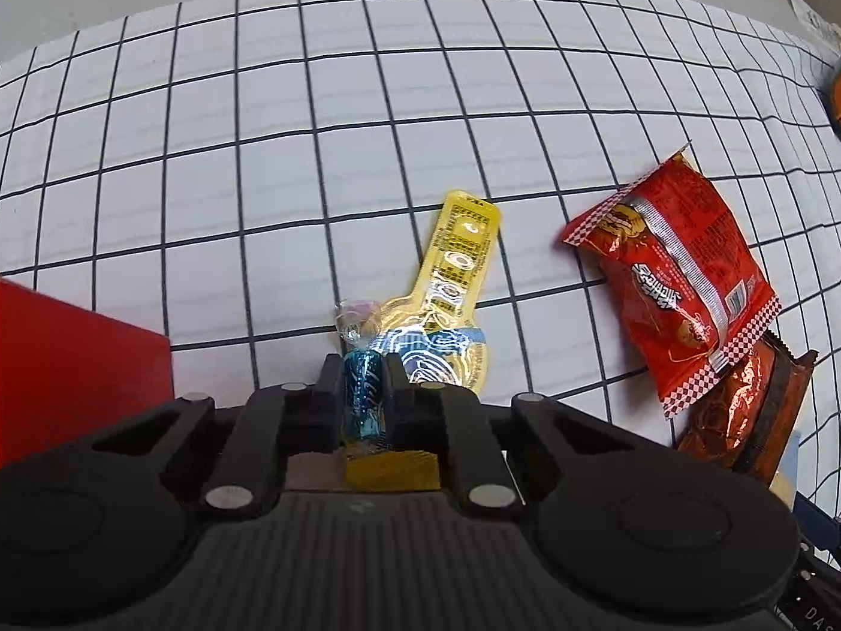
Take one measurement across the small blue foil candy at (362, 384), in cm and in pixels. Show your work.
Physical size ≈ 2.9 cm
Edge pixels: (361, 350), (364, 439)
Apparent size = √((364 - 361)² + (439 - 350)²) = 89 px
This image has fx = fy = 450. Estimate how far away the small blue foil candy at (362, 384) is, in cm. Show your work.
Depth = focal length × physical size / apparent size = 450 × 2.9 / 89 = 14.7 cm
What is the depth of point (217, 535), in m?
0.052
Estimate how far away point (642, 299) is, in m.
0.147
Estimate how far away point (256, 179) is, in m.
0.179
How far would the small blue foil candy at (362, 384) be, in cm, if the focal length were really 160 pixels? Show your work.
Depth = focal length × physical size / apparent size = 160 × 2.9 / 89 = 5.2 cm
